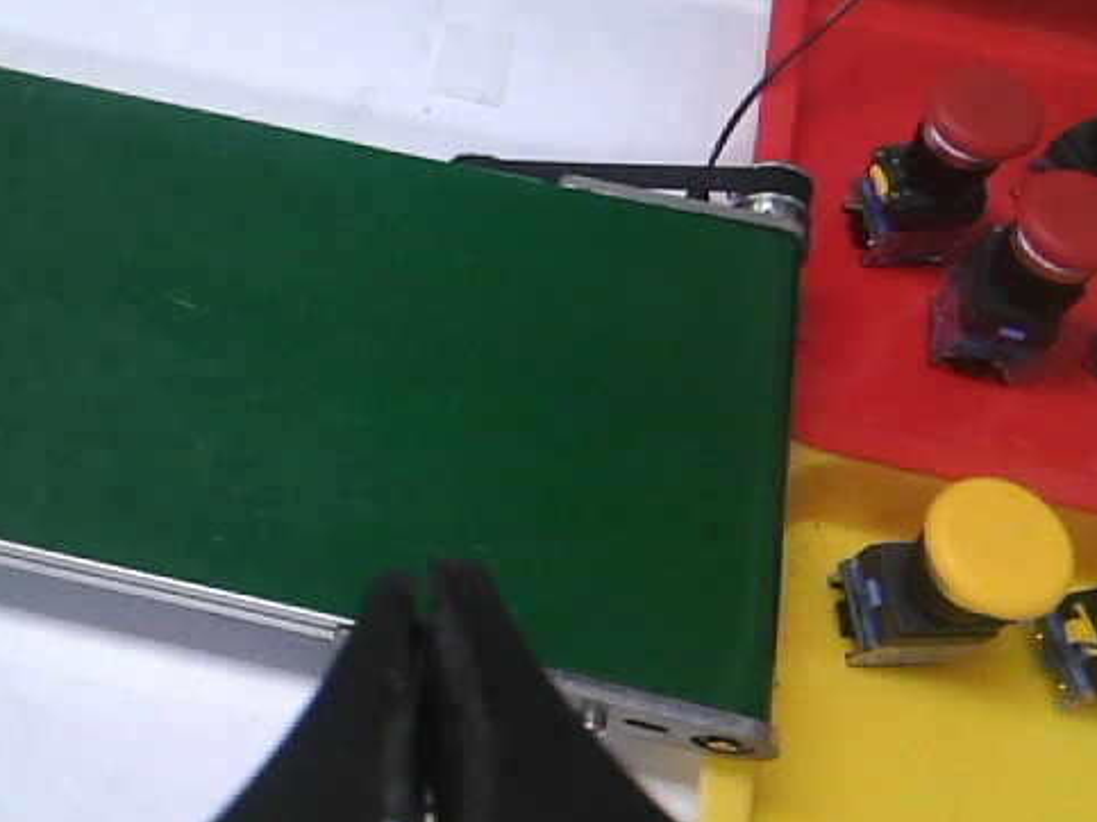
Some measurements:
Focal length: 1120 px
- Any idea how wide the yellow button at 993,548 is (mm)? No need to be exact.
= 38
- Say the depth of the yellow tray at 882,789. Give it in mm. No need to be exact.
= 337
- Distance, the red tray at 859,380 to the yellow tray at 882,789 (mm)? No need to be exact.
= 137
